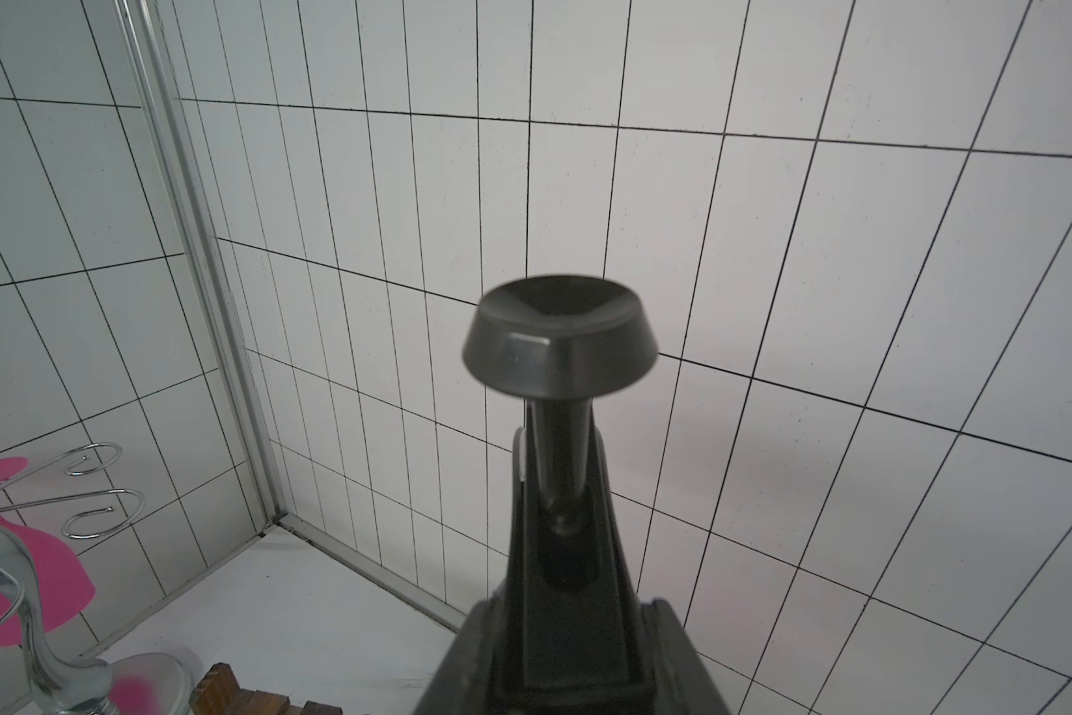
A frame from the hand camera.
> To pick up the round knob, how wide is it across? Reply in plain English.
0.033 metres or so.
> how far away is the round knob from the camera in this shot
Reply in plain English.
About 0.070 metres from the camera.
